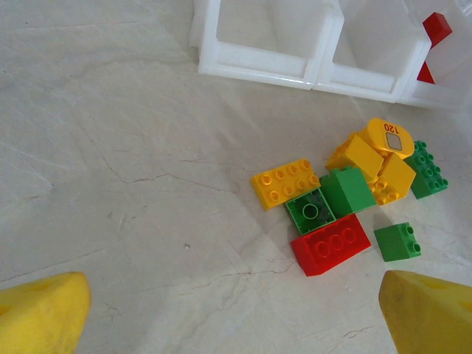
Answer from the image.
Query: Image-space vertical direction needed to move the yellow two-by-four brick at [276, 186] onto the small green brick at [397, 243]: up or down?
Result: down
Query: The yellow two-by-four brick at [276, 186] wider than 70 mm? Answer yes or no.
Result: no
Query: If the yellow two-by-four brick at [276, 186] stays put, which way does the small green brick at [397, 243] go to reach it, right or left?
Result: left
